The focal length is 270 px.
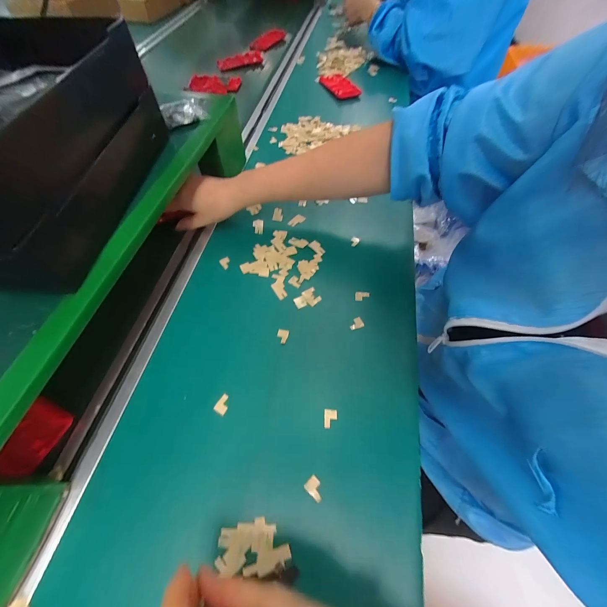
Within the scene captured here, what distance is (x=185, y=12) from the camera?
3.301 ft

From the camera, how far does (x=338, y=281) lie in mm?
386

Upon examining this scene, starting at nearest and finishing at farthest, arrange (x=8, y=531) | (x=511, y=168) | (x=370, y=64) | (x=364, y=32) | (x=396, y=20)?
(x=8, y=531), (x=511, y=168), (x=396, y=20), (x=370, y=64), (x=364, y=32)

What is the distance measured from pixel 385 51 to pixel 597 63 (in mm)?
670

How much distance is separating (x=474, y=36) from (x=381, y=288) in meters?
0.727

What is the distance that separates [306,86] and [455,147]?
0.552m

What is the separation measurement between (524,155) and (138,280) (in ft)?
1.457

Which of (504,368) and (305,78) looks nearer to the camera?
(504,368)

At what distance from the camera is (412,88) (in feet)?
2.394

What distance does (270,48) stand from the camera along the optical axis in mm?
794

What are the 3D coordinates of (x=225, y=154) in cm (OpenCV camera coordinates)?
(-12.6, -24.1, 44.5)

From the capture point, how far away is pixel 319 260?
0.393 m

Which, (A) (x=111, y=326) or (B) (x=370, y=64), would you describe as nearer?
(A) (x=111, y=326)

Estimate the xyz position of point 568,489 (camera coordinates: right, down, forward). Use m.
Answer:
(0.188, 0.132, 0.195)

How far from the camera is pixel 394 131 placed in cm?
30.4

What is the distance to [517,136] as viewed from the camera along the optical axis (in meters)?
0.233

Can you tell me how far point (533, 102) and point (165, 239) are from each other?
418 mm

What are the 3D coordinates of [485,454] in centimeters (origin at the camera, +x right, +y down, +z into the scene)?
(16.6, 13.7, 25.0)

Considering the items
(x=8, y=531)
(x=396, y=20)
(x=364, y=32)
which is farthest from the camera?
(x=364, y=32)

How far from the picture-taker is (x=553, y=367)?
0.203 metres

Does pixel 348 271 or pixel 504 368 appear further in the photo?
pixel 348 271

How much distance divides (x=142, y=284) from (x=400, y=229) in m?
0.383

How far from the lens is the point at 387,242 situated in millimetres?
428
